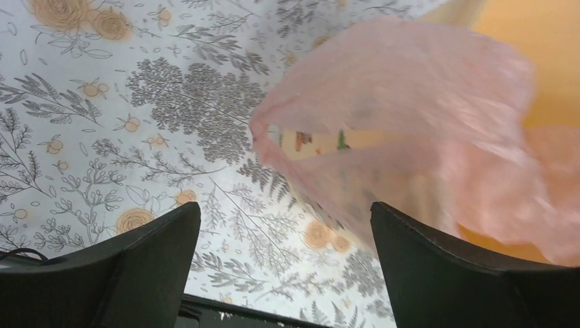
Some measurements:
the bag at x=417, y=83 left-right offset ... 55 mm right
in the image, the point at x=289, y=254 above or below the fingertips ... below
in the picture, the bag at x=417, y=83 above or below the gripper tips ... above
